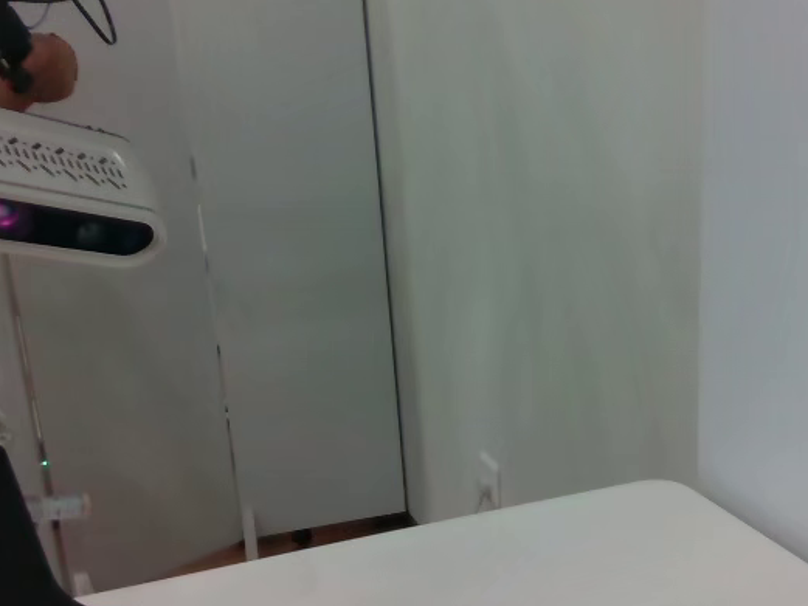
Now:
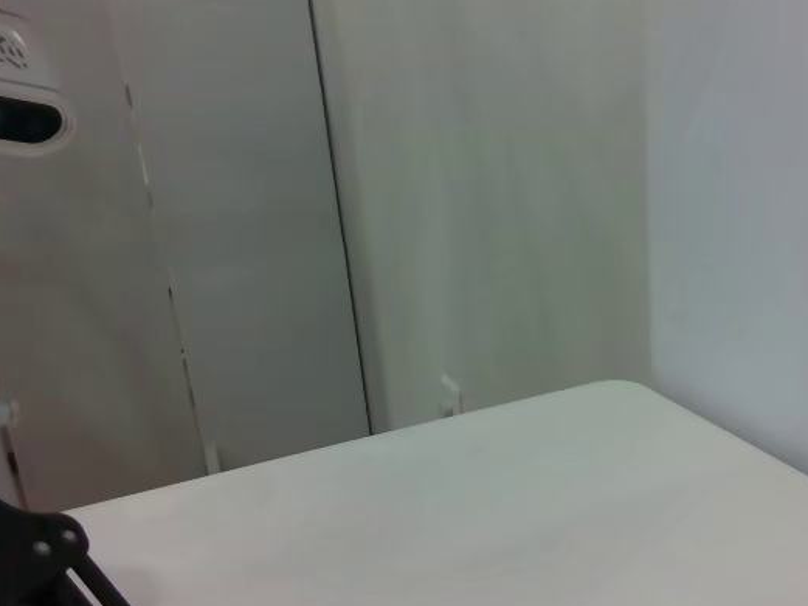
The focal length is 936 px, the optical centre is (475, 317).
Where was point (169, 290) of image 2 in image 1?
[219, 353]
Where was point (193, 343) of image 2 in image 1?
[238, 405]
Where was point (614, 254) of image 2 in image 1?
[660, 348]
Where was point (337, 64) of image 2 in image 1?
[394, 143]
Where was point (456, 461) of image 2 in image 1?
[498, 558]
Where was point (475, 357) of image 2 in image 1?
[515, 437]
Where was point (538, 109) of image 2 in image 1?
[589, 201]
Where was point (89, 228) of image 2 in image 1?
[146, 290]
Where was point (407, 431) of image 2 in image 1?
[450, 523]
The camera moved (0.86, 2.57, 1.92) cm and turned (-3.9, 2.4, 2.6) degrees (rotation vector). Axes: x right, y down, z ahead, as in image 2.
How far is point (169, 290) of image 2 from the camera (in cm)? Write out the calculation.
In image 1: (219, 353)
Lens distortion: small
Without the rotation = (219, 353) rotated by (3.9, -2.4, -2.6) degrees = (177, 302)
Parallax in y = 302 - 290 = 12 px
Pixels from centre = 302 - 317 = -15 px
Depth = (focal length * move down - pixels from centre * move ahead) / parallax = (936 * 2.57 - (-15) * 1.92) / 12 = (2405.52 - (-28.8)) / 12 = 2434.32 / 12 = 202.9 cm
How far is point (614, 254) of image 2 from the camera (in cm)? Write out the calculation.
In image 1: (660, 348)
Lens distortion: small
Without the rotation = (660, 348) rotated by (3.9, -2.4, -2.6) degrees = (619, 277)
Parallax in y = 277 - 254 = 23 px
Pixels from centre = 277 - 317 = -40 px
Depth = (focal length * move down - pixels from centre * move ahead) / parallax = (936 * 2.57 - (-40) * 1.92) / 23 = (2405.52 - (-76.8)) / 23 = 2482.32 / 23 = 107.9 cm
